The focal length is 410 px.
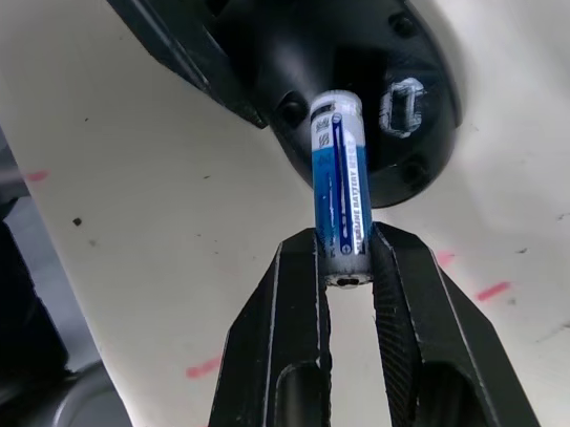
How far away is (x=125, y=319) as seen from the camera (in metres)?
0.161

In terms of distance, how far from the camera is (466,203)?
141 mm

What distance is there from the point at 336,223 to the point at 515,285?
8.3cm

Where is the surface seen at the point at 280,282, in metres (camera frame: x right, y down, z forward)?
(-0.001, 0.012, 0.073)

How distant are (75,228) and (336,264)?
0.120 metres

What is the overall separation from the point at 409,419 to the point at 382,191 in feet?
0.260

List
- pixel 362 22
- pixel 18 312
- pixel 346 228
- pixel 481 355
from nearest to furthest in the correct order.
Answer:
pixel 481 355 < pixel 346 228 < pixel 362 22 < pixel 18 312

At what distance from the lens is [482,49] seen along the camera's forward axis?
0.464 ft

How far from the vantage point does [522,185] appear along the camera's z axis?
0.138m

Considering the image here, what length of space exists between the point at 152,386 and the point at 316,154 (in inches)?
4.47

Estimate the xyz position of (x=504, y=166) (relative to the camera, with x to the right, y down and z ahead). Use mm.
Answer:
(76, -16, 139)

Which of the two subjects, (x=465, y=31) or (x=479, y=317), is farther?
(x=465, y=31)

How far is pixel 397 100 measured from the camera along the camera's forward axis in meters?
0.123

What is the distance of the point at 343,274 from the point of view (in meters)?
0.092

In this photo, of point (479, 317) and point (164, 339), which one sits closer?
point (479, 317)

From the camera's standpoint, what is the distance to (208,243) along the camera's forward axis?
0.155 metres

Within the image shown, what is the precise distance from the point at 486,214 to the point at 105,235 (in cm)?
14.3

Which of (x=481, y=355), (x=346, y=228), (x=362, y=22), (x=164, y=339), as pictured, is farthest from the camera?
(x=164, y=339)

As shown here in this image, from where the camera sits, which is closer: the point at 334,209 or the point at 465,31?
the point at 334,209

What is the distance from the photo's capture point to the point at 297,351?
0.060 meters

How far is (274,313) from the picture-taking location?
0.067 meters

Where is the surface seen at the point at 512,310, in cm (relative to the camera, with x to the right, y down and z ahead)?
(7.9, 3.4, 13.8)

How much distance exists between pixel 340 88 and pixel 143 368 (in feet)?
0.413
